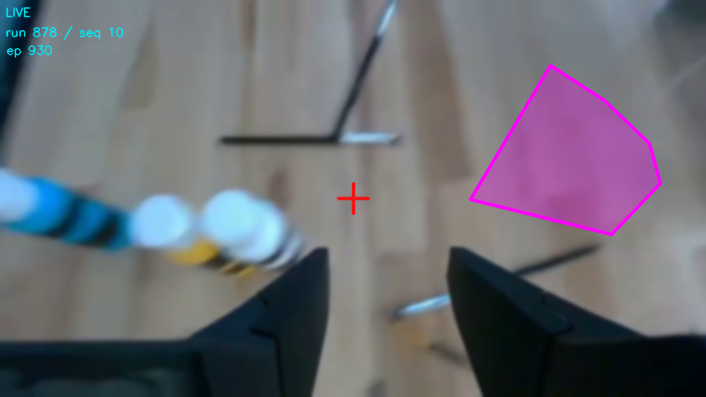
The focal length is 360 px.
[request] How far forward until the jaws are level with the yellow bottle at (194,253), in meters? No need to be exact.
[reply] About 0.07m.
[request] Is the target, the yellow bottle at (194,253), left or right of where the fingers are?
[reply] Easy: left.
